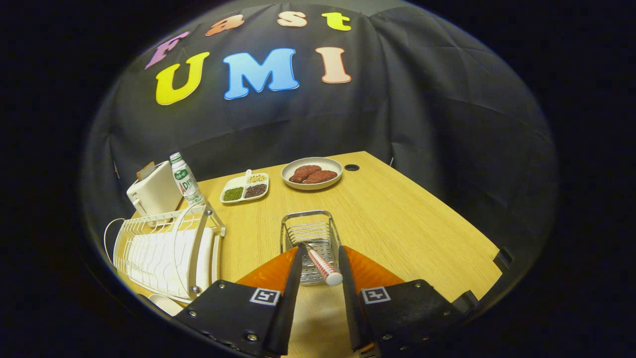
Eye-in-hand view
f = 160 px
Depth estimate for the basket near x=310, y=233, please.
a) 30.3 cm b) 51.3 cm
a)
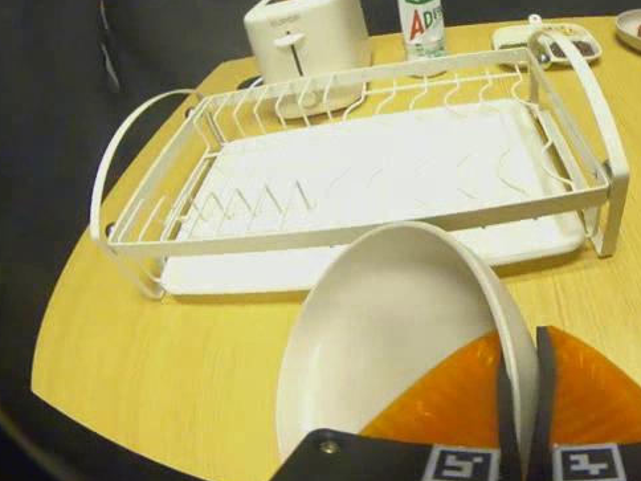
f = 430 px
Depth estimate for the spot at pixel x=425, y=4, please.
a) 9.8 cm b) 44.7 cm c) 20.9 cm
b)
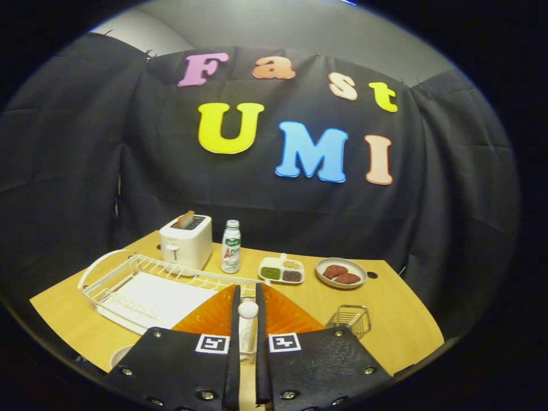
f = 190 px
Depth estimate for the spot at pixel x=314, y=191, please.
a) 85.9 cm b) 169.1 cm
a)
